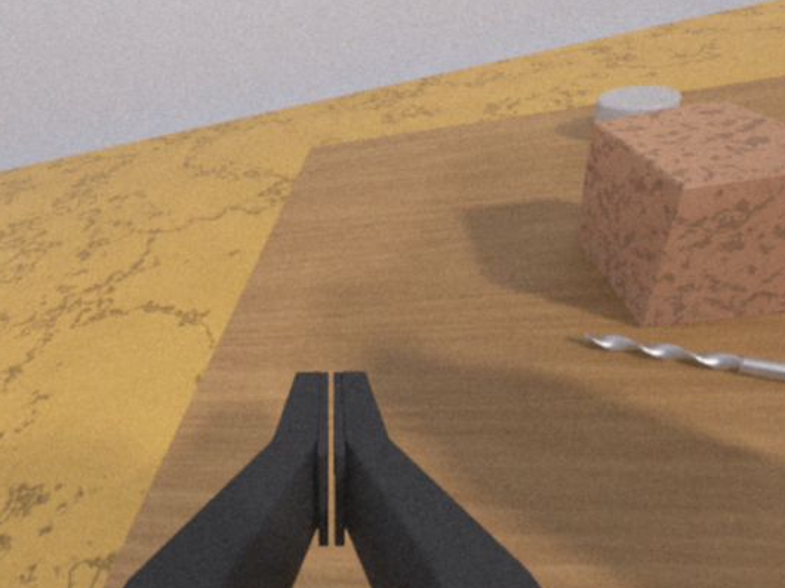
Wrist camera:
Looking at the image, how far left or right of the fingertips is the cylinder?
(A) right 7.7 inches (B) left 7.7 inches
A
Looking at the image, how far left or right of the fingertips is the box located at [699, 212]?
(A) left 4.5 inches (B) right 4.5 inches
B
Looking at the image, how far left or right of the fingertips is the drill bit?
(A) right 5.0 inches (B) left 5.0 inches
A
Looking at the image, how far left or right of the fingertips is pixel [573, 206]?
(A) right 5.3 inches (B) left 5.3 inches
A
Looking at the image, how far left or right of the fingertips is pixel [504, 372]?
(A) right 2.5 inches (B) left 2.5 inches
A
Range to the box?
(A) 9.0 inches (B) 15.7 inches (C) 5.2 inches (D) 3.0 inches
C
